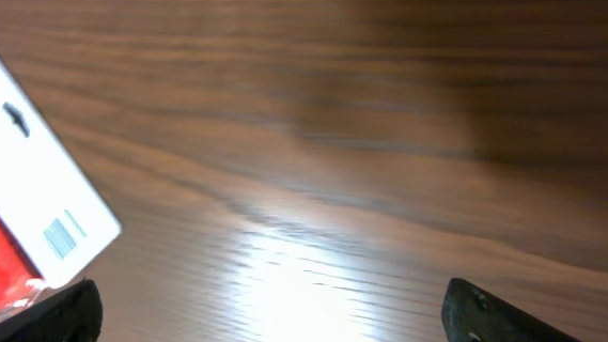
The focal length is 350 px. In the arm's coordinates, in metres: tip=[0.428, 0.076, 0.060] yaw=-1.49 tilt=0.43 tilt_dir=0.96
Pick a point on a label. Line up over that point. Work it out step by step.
Label: pixel (20, 169)
Going straight down, the gripper lands at: (317, 236)
Error right in the image: about -0.185 m
Error up in the image: about 0.024 m
Image right, in the arm's axes = (cos(yaw), sin(yaw)) = (cos(-1.49), sin(-1.49)) = (0.081, -0.997)
Image up, in the arm's axes = (-sin(yaw), cos(yaw)) = (0.997, 0.081)
Move = error right * image right + error up * image up = -0.185 * (0.081, -0.997) + 0.024 * (0.997, 0.081) = (0.009, 0.186) m
Goal = tip + move = (0.428, 0.076) + (0.009, 0.186) = (0.437, 0.262) m
Length of the move = sqrt(0.009^2 + 0.186^2) = 0.186 m
Lined up before the move (within 0.02 m)? 0.186 >= 0.02, so no
